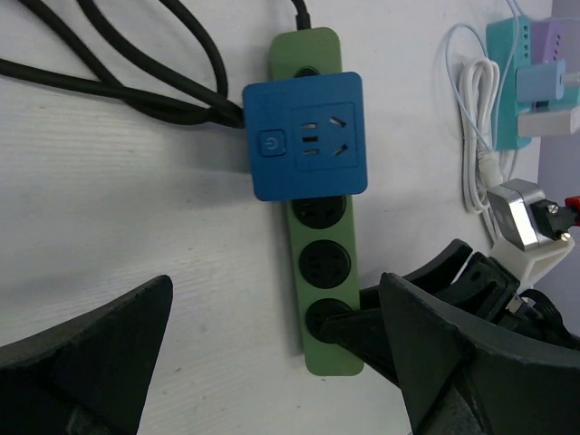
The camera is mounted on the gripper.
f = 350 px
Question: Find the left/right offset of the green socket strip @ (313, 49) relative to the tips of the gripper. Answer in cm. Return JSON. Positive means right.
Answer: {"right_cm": 2.0}

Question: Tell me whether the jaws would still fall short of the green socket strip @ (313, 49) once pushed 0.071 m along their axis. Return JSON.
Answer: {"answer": true}

